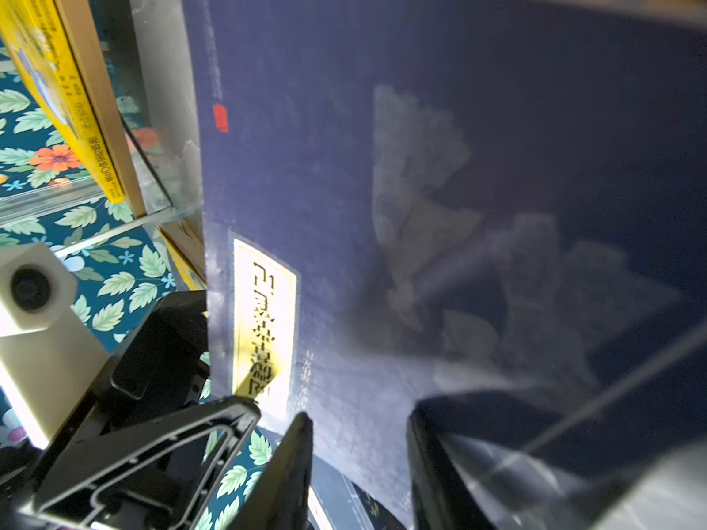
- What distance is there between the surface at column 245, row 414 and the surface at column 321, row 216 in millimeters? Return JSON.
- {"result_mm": 100}
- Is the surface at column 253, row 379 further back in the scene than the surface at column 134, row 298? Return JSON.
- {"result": false}
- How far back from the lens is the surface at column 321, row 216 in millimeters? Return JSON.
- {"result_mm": 75}
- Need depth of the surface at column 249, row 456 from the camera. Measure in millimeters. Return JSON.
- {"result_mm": 74}
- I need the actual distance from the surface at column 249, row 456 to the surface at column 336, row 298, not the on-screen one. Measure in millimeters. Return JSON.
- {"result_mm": 43}
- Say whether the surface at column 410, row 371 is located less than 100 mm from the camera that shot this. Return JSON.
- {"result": true}
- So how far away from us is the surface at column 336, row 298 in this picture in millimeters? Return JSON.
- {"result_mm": 89}
